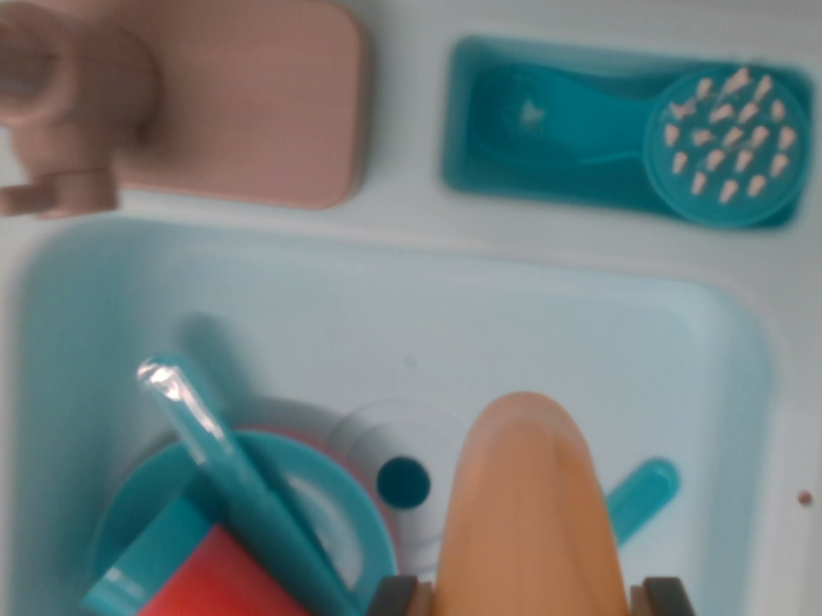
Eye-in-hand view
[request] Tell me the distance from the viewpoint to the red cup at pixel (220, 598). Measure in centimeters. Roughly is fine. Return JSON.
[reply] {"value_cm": 30}
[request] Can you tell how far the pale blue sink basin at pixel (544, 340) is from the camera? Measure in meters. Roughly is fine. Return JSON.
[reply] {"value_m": 0.33}
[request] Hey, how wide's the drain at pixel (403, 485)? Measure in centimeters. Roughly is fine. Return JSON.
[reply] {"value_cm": 2}
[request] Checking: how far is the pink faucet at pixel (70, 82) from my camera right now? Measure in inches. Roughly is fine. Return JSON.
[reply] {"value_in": 8}
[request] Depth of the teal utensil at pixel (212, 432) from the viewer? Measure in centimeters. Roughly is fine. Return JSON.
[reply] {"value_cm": 31}
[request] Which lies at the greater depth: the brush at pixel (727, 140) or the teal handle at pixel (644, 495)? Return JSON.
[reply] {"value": "teal handle"}
